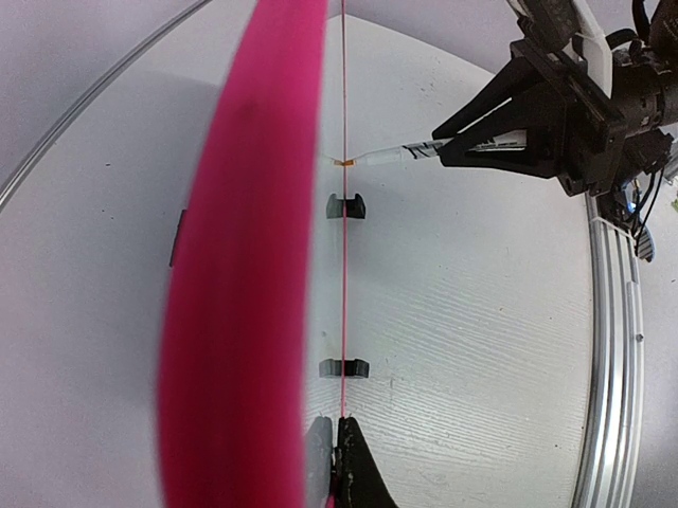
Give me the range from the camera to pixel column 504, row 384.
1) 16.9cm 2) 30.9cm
2) 30.9cm
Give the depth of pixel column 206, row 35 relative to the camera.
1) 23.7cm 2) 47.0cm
2) 47.0cm
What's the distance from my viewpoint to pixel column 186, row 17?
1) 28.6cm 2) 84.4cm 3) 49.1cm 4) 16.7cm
3) 49.1cm
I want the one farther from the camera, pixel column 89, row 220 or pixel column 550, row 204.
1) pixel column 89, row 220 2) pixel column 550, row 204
2) pixel column 550, row 204
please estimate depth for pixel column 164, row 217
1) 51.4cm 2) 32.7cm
2) 32.7cm
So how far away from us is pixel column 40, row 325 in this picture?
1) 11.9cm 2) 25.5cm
2) 25.5cm
